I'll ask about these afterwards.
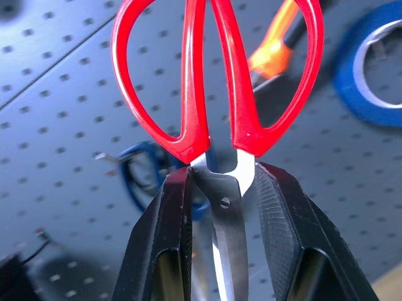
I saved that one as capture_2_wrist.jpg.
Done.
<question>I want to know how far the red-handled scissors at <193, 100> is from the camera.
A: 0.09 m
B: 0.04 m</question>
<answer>A</answer>
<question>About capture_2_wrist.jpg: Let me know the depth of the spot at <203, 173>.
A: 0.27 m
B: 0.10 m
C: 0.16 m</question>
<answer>B</answer>
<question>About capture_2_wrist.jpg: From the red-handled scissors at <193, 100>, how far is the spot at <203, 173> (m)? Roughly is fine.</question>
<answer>0.03 m</answer>
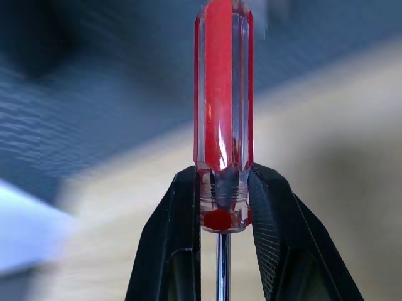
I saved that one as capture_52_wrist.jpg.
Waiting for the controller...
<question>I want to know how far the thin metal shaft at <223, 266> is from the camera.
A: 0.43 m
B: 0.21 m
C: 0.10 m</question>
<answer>C</answer>
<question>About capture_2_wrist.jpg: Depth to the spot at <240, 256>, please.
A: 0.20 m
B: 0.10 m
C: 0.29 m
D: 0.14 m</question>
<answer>B</answer>
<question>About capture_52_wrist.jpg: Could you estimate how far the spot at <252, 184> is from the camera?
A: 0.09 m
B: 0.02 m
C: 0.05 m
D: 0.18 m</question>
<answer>A</answer>
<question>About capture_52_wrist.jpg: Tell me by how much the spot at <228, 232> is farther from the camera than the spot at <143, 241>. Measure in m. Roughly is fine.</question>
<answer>0.03 m</answer>
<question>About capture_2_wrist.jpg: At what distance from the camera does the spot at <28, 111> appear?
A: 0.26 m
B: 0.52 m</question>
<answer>A</answer>
